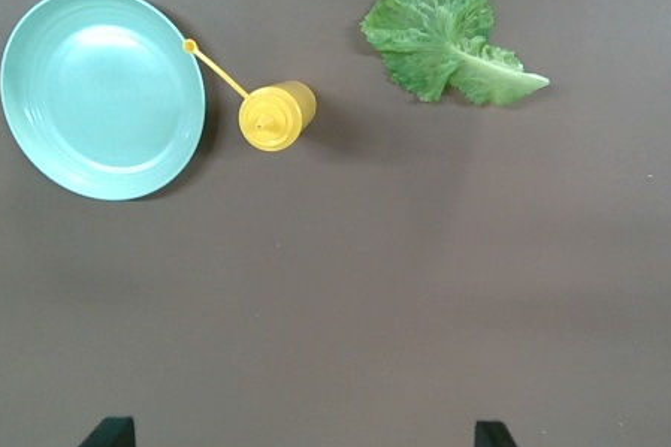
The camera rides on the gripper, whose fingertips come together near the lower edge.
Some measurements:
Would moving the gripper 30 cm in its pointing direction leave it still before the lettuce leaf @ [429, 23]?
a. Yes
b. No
a. Yes
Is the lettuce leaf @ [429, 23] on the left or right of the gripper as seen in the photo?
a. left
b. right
b. right
